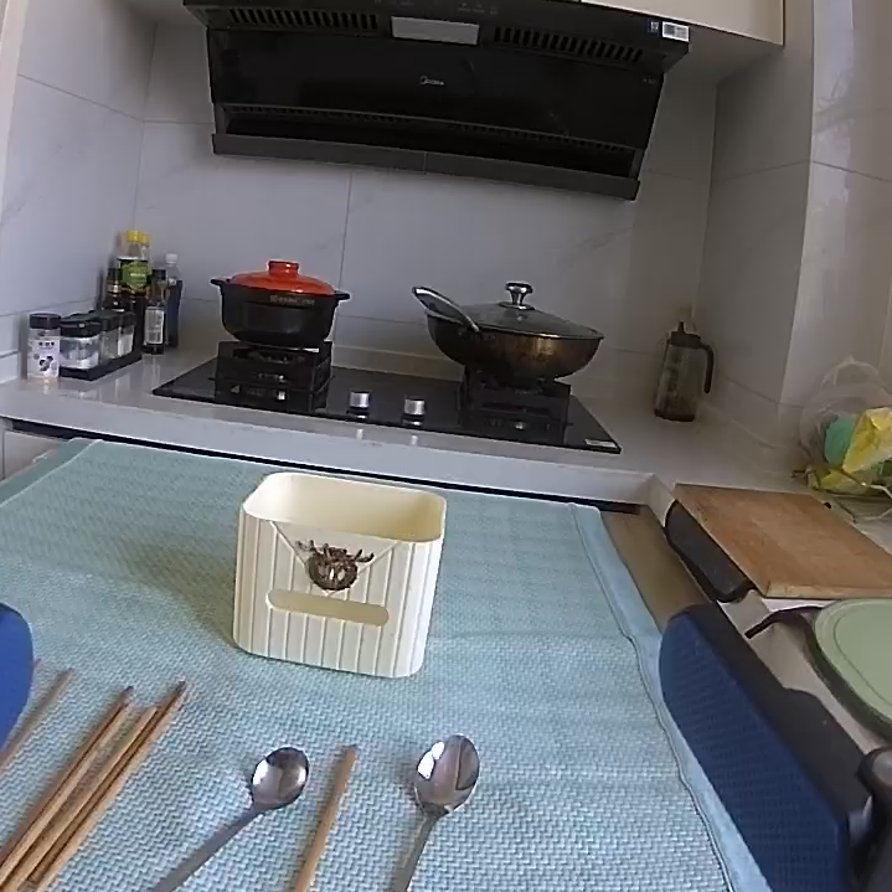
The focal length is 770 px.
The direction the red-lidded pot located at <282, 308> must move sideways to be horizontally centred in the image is right.
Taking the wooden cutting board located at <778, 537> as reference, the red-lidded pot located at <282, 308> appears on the left side in the photo.
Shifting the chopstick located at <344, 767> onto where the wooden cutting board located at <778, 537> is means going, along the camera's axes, 0.486 metres to the right, 0.085 metres up and 0.272 metres forward.
